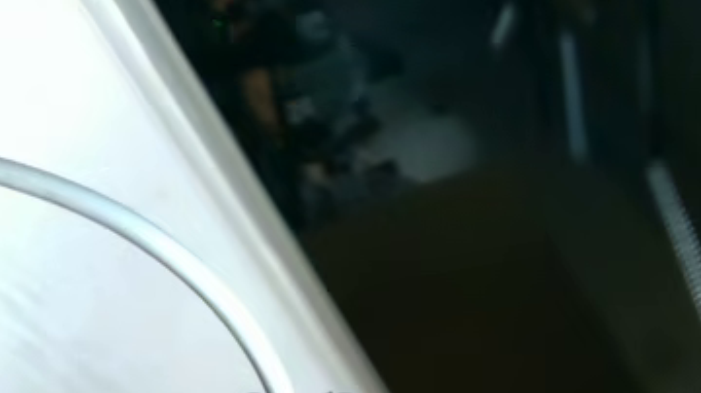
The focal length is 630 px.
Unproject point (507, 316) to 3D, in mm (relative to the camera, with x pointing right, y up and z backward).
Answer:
(210, -162, -872)

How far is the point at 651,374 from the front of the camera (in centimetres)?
103.6

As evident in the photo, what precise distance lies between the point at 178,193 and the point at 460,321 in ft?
1.608

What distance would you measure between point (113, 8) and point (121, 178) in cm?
13.1

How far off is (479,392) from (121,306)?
0.567 m

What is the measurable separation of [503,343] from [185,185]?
1.859ft

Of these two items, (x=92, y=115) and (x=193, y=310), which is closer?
(x=92, y=115)

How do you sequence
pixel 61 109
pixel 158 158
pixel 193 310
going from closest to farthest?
1. pixel 61 109
2. pixel 158 158
3. pixel 193 310

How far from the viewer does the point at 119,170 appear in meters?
0.466

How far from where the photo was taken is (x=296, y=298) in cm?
59.6

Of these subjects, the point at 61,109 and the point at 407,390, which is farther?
the point at 407,390

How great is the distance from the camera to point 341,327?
0.669 meters

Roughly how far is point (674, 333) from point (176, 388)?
2.655ft

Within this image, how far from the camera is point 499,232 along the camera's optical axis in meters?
0.867

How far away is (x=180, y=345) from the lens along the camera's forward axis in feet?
1.951

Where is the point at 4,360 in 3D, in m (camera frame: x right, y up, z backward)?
(-0.324, -0.154, -0.563)

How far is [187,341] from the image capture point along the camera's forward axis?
0.593m

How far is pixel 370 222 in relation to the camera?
2.538ft

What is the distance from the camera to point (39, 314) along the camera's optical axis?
1.757 feet

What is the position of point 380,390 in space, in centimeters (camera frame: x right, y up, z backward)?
(3.4, -22.9, -74.8)

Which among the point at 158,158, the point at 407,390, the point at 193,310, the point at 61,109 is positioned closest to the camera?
the point at 61,109

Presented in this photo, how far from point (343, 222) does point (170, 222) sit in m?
0.293
